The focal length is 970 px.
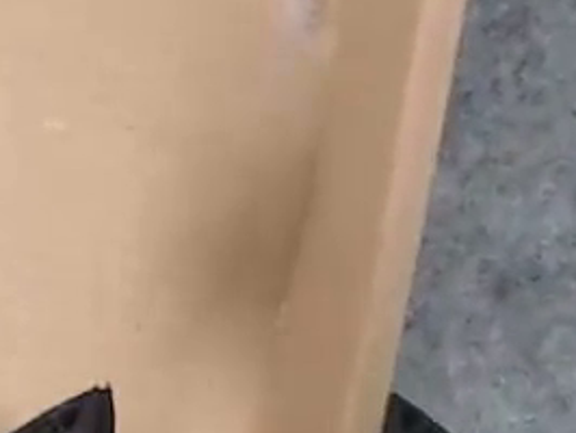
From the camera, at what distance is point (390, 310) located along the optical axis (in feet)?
0.397

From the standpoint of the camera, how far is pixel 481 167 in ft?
0.560

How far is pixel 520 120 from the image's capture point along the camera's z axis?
6.77 inches

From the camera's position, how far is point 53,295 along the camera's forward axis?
6.71 inches

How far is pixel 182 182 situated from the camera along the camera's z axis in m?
0.174

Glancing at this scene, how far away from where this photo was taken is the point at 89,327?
0.171 meters

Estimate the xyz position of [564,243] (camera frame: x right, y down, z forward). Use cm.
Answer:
(4.7, 0.5, 17.0)

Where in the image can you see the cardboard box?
(408,31)

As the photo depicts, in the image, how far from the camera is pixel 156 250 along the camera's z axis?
175 millimetres

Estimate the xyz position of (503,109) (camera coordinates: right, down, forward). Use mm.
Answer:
(37, -18, 172)

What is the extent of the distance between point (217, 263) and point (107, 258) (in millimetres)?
20

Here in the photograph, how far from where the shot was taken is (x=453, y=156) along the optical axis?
170mm
